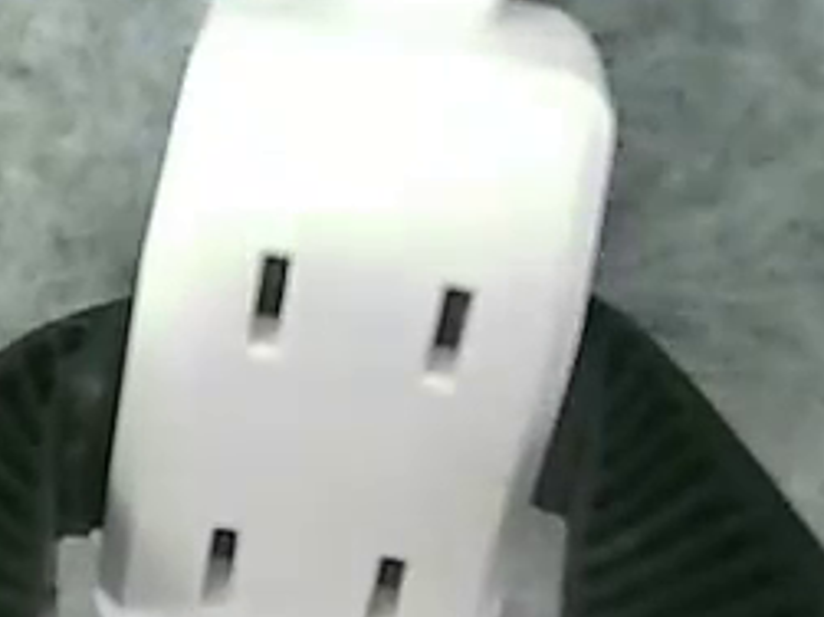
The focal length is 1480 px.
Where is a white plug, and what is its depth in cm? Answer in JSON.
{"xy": [362, 290], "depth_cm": 9.9}
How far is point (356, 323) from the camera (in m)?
0.100
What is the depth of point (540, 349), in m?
0.101
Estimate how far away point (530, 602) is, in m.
0.137
